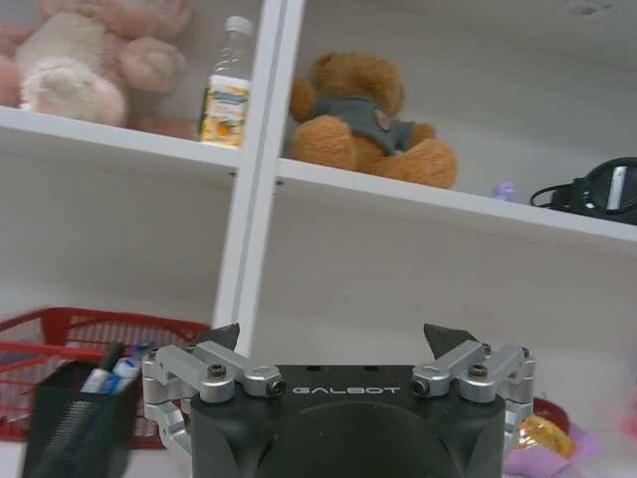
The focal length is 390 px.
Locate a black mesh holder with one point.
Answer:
[75,419]

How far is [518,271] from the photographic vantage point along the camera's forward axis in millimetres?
691

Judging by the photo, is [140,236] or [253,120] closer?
[253,120]

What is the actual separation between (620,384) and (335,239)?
0.617 metres

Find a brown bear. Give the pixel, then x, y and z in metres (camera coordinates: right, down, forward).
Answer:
(368,119), at (0.070, -0.161, 0.511)

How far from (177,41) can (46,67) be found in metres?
0.266

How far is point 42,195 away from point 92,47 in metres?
0.238

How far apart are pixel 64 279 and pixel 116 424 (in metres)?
0.321

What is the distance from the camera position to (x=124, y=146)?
0.358 metres

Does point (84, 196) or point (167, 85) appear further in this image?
point (84, 196)

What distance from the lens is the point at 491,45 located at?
0.665m

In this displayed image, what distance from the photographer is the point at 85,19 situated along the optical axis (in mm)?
461

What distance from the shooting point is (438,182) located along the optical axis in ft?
1.468

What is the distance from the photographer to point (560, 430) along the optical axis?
1.714ft

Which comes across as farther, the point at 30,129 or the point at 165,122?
the point at 165,122

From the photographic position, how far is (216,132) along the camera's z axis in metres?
0.403

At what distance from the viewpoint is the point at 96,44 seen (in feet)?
1.506

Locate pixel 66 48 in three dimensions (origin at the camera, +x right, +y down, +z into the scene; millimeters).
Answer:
(-284, -222, 440)

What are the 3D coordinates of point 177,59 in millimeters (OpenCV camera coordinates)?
(-167, -223, 471)
